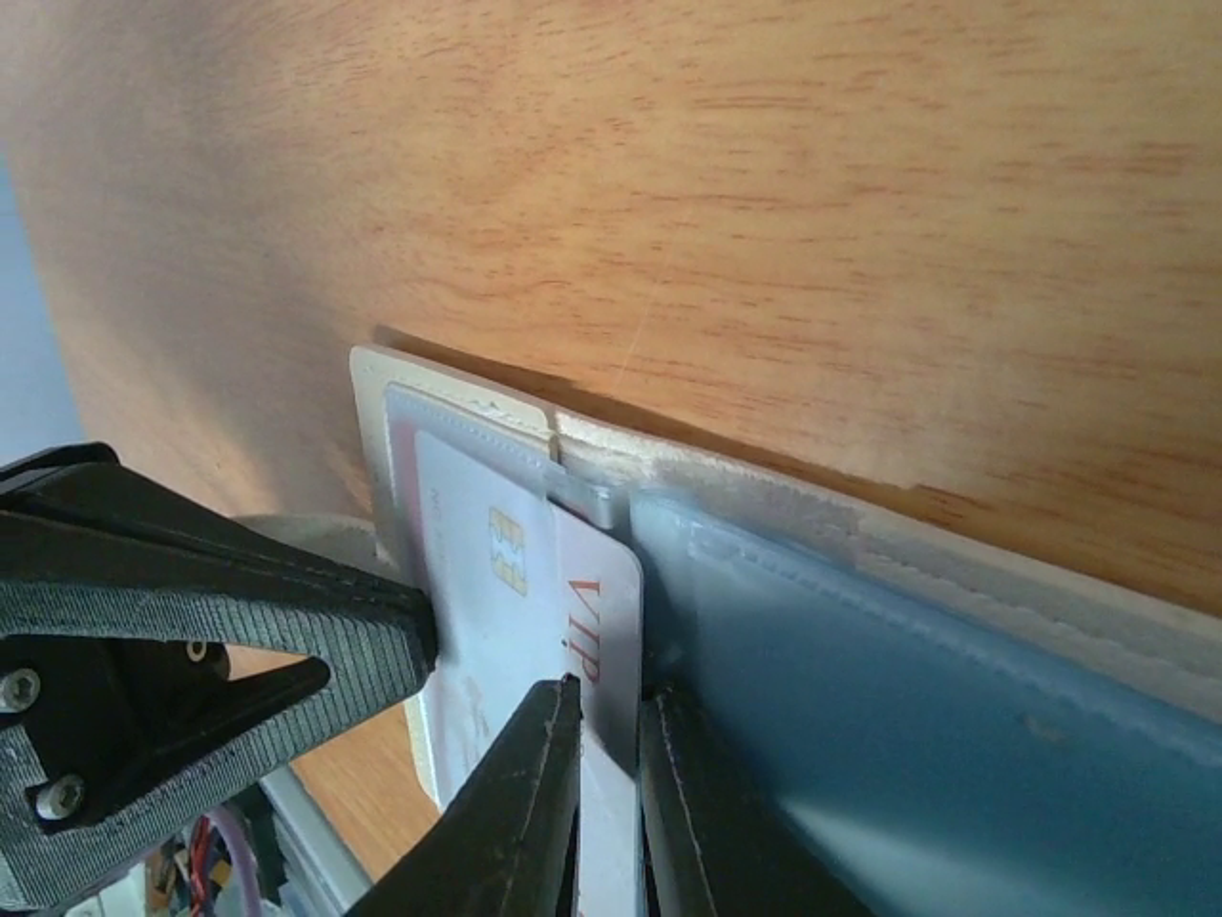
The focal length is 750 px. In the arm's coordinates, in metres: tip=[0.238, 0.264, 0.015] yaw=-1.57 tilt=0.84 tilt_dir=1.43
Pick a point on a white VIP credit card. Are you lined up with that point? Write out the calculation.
White VIP credit card: at (537, 593)
Going straight down, the gripper lands at: (620, 713)
Gap right in the picture ≈ -0.017 m
Gap up in the picture ≈ 0.010 m
Picture right, in the arm's axes = (cos(yaw), sin(yaw)) = (cos(-1.57), sin(-1.57)) = (0.001, -1.000)
Picture up, in the arm's axes = (-sin(yaw), cos(yaw)) = (1.000, 0.001)
Move = gap right * picture right + gap up * picture up = -0.017 * (0.001, -1.000) + 0.010 * (1.000, 0.001) = (0.010, 0.017) m
Target = tip + move = (0.238, 0.264) + (0.010, 0.017) = (0.248, 0.281) m
Distance to move = sqrt(0.010^2 + 0.017^2) = 0.01972 m
Lined up (within 0.02 m)? 0.01972 < 0.02, so yes
